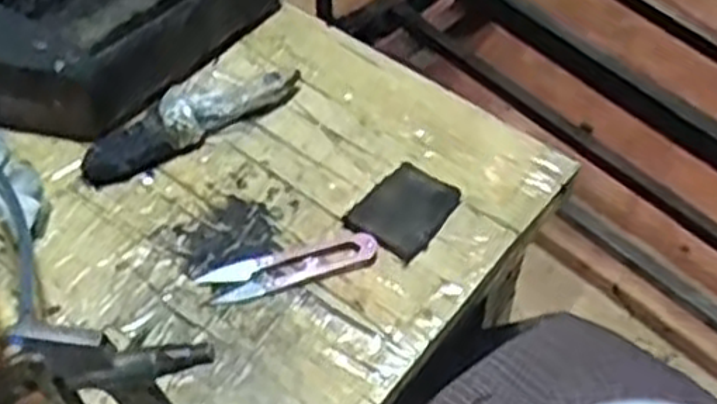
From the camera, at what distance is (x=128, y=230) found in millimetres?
577

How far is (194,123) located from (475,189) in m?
0.181

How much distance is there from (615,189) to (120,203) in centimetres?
74.5

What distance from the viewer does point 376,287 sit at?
55.1 centimetres

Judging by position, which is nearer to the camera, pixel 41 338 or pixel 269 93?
pixel 41 338

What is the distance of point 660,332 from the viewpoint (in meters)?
1.147

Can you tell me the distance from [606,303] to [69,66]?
2.562 ft

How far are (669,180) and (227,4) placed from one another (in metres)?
0.781

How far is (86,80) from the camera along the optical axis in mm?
574

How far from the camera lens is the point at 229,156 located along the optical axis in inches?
24.11

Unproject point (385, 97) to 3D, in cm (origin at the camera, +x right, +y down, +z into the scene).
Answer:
(1.9, -7.0, 64.4)

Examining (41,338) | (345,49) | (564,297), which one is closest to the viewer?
(41,338)

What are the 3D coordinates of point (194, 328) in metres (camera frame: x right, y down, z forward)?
(-0.090, 0.070, 0.535)

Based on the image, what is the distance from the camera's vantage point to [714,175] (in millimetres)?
1167

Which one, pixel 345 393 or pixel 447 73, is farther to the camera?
pixel 447 73

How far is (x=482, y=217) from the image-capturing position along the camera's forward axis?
0.584 m

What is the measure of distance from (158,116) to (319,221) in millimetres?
121

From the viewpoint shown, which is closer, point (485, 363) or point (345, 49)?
point (485, 363)

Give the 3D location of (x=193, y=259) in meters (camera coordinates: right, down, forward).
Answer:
(-0.096, 0.034, 0.563)

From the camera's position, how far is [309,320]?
54.0cm

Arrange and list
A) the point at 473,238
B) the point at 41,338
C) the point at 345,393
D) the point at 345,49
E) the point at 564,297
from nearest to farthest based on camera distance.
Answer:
the point at 41,338
the point at 345,393
the point at 473,238
the point at 345,49
the point at 564,297

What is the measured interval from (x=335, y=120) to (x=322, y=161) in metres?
0.036

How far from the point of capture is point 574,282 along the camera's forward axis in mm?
1160
